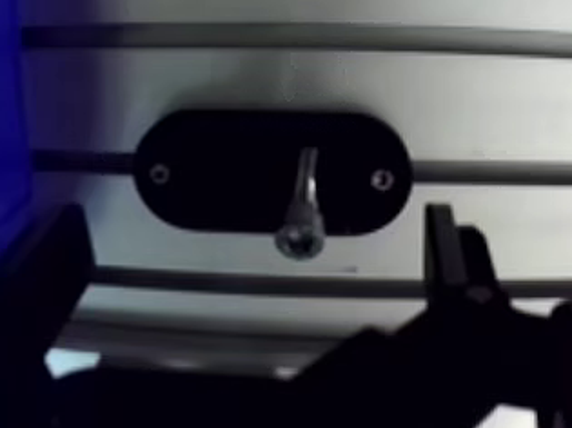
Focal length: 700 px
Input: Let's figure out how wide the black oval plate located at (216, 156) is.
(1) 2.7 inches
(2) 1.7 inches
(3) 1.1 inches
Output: 2
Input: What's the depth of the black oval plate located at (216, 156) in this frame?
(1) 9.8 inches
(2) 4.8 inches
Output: 1
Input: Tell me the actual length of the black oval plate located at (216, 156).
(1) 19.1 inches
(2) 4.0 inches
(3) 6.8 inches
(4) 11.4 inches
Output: 2
